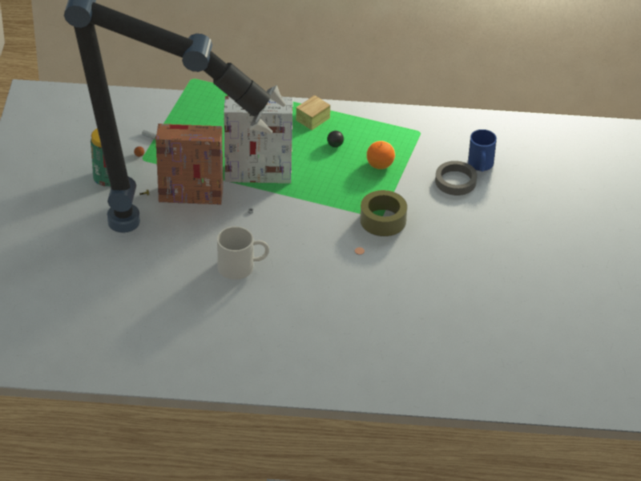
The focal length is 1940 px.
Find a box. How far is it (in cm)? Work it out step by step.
Position in the image: (258, 147)
Opposite edges: (224, 139), (290, 140)
Apparent size = √((290 − 224)² + (140 − 139)²) = 66 px
True size ≈ 15.8 cm
Distance from the camera = focal length × true size / apparent size = 1940 × 15.8 / 66 = 464.4 cm
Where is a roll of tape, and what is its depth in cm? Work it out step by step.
Position in the image: (383, 222)
Opposite edges: (361, 211), (406, 214)
Apparent size = √((406 − 361)² + (214 − 211)²) = 45 px
True size ≈ 10.7 cm
Distance from the camera = focal length × true size / apparent size = 1940 × 10.7 / 45 = 461.3 cm
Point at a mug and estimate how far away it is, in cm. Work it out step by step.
Position in the image: (482, 149)
Opposite edges: (480, 170), (484, 129)
Apparent size = √((484 − 480)² + (170 − 129)²) = 41 px
True size ≈ 10.3 cm
Distance from the camera = focal length × true size / apparent size = 1940 × 10.3 / 41 = 487.4 cm
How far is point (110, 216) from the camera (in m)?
4.568
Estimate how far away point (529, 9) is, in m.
5.118
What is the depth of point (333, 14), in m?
5.177
